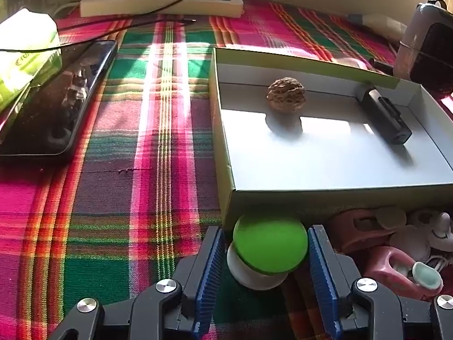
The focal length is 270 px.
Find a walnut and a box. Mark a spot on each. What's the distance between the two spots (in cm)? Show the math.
Walnut: at (286, 93), depth ≈ 20.8 cm
Box: at (313, 163), depth ≈ 19.3 cm
Gap in the image plane ≈ 5.8 cm
Depth gap = 20.8 - 19.3 = 1.5 cm
Total distance = √(gap in the image plane² + depth gap²) = √(5.8² + 1.5²) = 6.0 cm
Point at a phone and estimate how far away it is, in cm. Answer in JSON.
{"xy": [45, 120], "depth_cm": 15.1}
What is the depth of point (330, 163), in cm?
19.8
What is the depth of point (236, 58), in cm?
22.0
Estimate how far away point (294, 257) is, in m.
0.111
